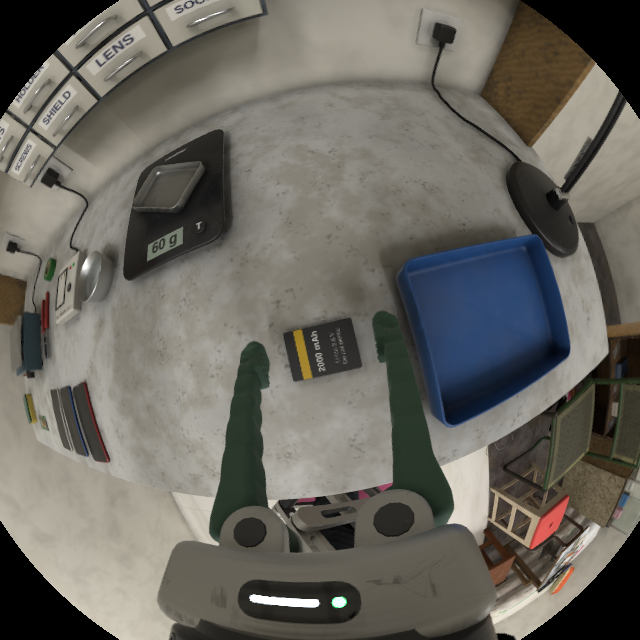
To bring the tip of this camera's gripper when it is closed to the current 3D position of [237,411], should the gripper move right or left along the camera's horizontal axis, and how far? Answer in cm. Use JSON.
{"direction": "left", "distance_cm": 3.8}

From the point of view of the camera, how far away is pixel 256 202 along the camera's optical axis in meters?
0.23

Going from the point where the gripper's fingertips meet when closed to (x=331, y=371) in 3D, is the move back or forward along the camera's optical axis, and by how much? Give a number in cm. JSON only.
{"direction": "forward", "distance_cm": 2.6}

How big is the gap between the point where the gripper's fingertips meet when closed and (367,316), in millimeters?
59

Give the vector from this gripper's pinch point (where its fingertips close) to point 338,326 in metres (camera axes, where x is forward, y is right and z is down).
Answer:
(0.030, 0.017, -0.010)

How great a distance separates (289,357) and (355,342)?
0.06 metres

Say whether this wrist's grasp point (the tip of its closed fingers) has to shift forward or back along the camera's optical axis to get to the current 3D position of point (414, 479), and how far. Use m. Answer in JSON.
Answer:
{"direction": "back", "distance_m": 0.127}

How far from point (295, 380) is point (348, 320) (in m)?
0.07

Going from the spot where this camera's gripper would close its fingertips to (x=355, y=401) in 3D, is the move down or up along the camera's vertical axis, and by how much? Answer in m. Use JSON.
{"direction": "down", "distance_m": 0.059}

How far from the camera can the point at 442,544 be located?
0.061 ft

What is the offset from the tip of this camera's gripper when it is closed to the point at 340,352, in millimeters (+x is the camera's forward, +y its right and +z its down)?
(27, 19, 13)

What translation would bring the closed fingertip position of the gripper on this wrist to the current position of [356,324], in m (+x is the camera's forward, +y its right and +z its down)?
(0.034, 0.034, -0.012)

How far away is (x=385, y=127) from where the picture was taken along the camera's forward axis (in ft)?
0.76

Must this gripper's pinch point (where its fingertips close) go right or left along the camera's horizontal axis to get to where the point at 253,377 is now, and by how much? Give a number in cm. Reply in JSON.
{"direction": "left", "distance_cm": 3.8}

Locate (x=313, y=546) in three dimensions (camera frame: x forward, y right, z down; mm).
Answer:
(258, -11, 399)

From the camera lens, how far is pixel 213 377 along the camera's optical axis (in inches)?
8.38

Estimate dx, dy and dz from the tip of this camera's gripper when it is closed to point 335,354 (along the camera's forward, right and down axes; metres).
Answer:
(0.027, 0.014, 0.014)

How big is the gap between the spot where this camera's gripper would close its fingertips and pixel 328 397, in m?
0.06

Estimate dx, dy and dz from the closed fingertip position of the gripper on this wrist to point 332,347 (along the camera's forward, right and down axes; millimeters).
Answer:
(28, 12, 8)

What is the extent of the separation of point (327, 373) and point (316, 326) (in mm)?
43
